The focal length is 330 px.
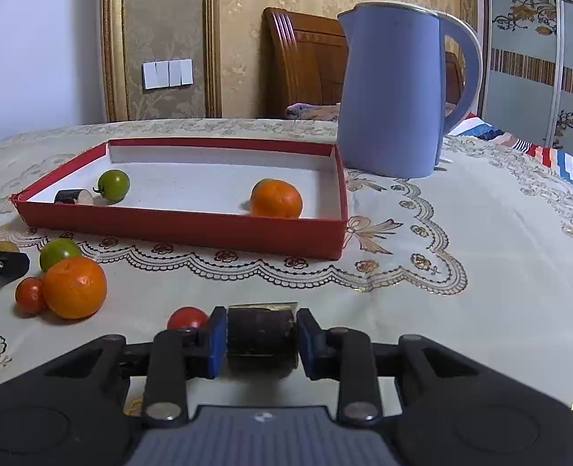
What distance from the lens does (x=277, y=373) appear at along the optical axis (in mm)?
159

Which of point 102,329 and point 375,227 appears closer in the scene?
point 102,329

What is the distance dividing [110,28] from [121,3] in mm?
90

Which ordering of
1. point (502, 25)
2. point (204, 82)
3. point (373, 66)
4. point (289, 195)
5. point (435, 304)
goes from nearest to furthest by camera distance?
point (435, 304)
point (289, 195)
point (373, 66)
point (204, 82)
point (502, 25)

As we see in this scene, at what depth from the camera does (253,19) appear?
1124 millimetres

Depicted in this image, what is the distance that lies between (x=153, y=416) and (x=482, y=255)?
29.2cm

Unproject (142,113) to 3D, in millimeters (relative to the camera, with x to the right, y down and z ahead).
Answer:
(-467, -394, 985)

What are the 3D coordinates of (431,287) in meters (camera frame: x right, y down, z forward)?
(0.105, 0.039, 0.225)

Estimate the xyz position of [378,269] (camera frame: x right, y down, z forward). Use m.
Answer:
(0.069, 0.027, 0.243)

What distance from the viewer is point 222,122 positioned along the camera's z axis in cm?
66.2

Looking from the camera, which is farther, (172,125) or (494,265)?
(172,125)

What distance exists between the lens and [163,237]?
25.9cm

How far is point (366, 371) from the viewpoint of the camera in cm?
7.3

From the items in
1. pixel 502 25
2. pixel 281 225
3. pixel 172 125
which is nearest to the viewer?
pixel 281 225

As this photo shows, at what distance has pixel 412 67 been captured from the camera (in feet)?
1.200

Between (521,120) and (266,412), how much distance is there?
12.305 ft

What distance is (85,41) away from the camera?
82.0 cm

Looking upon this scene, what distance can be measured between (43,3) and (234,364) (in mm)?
1188

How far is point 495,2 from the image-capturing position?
2354 mm

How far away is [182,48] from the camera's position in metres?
0.974

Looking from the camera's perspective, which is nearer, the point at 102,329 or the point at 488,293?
the point at 102,329

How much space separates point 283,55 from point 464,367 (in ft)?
4.264

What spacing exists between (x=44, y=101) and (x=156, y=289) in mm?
1019
